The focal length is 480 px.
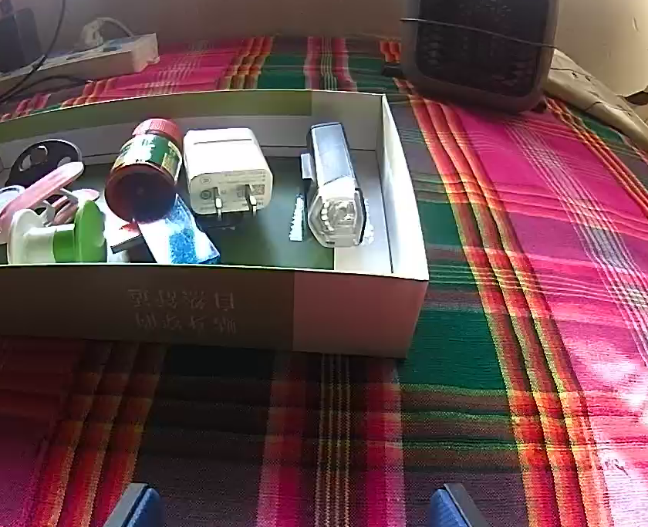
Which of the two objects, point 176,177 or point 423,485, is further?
point 176,177

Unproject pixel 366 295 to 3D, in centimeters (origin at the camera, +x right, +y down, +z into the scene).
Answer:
(1.2, 0.9, 13.5)

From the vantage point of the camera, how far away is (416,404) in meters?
0.138

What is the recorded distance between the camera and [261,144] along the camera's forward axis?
0.256 meters

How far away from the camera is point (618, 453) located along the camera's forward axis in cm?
12.6

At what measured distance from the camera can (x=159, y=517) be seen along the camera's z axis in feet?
0.334

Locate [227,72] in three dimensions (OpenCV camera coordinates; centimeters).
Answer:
(-7.9, -17.1, 38.9)

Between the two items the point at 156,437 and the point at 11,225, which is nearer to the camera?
the point at 156,437

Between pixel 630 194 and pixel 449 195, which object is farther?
pixel 630 194

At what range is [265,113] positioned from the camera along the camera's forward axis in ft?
0.809

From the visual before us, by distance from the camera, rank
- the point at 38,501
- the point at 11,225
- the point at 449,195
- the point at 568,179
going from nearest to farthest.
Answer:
the point at 38,501, the point at 11,225, the point at 449,195, the point at 568,179

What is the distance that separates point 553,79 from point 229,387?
442 millimetres

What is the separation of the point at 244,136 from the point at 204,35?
1.235 feet

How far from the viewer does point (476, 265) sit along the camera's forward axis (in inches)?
7.60

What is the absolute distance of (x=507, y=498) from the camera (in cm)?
11.5

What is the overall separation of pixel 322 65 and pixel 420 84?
10.2 cm

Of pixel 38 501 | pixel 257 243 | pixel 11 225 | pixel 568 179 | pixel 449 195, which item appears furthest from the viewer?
pixel 568 179

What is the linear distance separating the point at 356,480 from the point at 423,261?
0.064m

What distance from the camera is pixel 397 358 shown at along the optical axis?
0.498 ft

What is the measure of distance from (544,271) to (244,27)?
44.7 centimetres

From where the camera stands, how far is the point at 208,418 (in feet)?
0.431

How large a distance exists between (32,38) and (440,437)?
54.6cm

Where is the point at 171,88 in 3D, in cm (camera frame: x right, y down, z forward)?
(-11.8, -14.7, 35.4)
